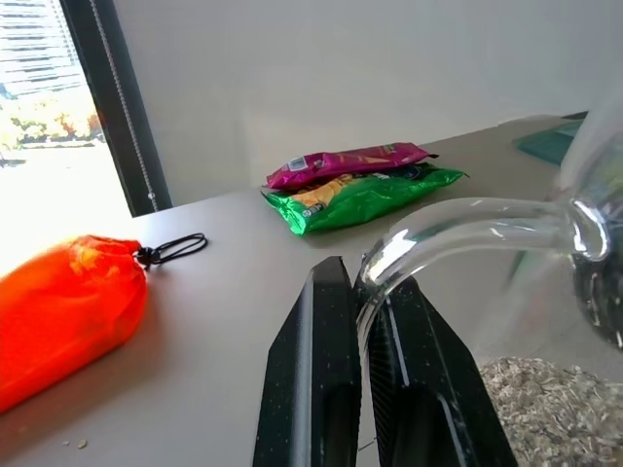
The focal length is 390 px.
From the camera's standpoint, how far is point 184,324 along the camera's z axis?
0.919 feet

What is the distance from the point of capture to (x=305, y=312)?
70 mm

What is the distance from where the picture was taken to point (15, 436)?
208 mm

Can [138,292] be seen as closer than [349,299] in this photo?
No

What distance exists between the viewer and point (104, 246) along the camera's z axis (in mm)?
276

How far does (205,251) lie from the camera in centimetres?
38.4

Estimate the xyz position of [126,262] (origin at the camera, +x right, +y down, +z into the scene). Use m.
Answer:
(-0.134, 0.020, 0.274)

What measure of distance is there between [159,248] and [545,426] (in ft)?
1.157

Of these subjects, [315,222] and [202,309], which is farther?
[315,222]

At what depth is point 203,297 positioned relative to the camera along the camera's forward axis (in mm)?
311

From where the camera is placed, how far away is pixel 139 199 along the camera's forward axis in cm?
66.2

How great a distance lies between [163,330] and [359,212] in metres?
0.220

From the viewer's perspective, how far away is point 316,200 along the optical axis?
0.402 meters

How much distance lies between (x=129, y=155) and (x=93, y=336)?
462mm

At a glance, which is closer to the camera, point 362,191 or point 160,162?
point 362,191

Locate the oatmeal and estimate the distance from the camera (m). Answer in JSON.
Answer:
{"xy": [546, 404], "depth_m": 0.159}

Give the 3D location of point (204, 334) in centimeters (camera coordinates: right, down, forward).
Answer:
(-7.5, 6.9, 26.7)

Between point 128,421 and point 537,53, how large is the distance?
3.231ft
